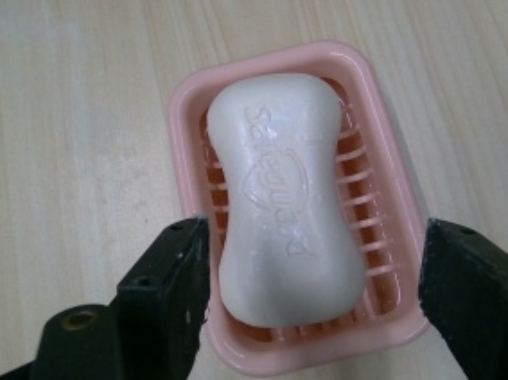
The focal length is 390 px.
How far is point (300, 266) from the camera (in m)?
0.125
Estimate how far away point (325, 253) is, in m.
0.125
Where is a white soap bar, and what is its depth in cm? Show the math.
Location: (284, 203)
Endpoints: (276, 74), (296, 325)
Apparent span = sqrt((296 - 276)^2 + (325 - 74)^2) = 252 px
True span: about 8.8 cm
Depth = focal length * true span / apparent span = 390 * 8.8 / 252 = 13.6 cm
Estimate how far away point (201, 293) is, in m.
0.090
